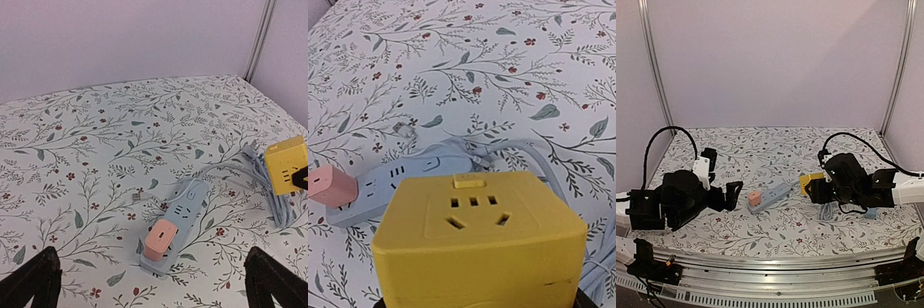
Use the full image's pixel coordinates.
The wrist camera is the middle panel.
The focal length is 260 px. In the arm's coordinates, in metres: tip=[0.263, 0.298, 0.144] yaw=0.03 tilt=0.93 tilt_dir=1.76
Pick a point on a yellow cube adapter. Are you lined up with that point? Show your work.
Yellow cube adapter: at (479, 249)
Spot straight below the gripper: (483, 297)
Offset right in the image: about 0.008 m
Offset up in the image: about 0.013 m
Image right, in the arm's axes = (cos(yaw), sin(yaw)) = (cos(0.03), sin(0.03)) = (1.000, 0.030)
Image up, in the arm's axes = (-sin(yaw), cos(yaw)) = (-0.030, 1.000)
Move = offset right * image right + offset up * image up = 0.008 * (1.000, 0.030) + 0.013 * (-0.030, 1.000) = (0.008, 0.013) m
Target = tip + move = (0.263, 0.298) + (0.008, 0.013) = (0.271, 0.311) m
Length of the move = sqrt(0.008^2 + 0.013^2) = 0.015 m
Lined up (within 0.02 m)? 0.015 < 0.02, so yes
